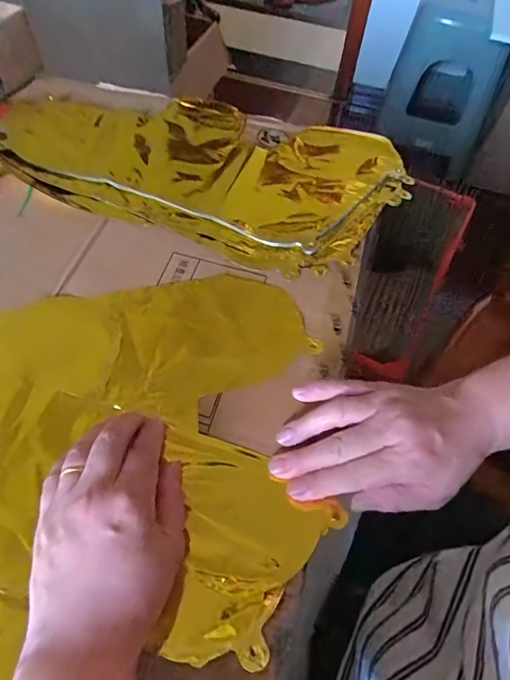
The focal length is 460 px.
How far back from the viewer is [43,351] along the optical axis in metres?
0.35

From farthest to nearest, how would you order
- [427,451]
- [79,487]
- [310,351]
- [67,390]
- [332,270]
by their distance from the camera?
[332,270] → [310,351] → [67,390] → [427,451] → [79,487]

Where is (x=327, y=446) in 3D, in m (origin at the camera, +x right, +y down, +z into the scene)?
(0.048, 0.070, 0.302)

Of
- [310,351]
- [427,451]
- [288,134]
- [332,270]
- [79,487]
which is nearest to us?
[79,487]

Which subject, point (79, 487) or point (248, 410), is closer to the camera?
point (79, 487)

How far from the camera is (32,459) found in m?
0.31

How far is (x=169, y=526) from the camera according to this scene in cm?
26.8

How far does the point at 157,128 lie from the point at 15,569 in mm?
466

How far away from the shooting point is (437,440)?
0.30 metres

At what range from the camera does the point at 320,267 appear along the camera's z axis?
41.9 cm

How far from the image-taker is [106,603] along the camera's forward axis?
227mm

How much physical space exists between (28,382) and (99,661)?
195 mm

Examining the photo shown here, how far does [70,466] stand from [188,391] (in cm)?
10.0

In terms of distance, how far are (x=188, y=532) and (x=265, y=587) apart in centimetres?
5.7

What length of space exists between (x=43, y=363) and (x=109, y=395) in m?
0.06

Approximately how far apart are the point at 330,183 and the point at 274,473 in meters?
0.30

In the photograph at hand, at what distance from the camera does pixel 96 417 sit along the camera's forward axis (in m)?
0.33

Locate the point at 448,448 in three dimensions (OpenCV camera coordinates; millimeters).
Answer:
(124, 70, 298)

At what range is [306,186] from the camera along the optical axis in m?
0.47

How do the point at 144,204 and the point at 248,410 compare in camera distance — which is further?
the point at 144,204

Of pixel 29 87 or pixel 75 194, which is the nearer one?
pixel 75 194

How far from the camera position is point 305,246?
1.410 feet

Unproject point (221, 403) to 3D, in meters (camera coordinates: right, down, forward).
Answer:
(-0.025, 0.048, 0.342)
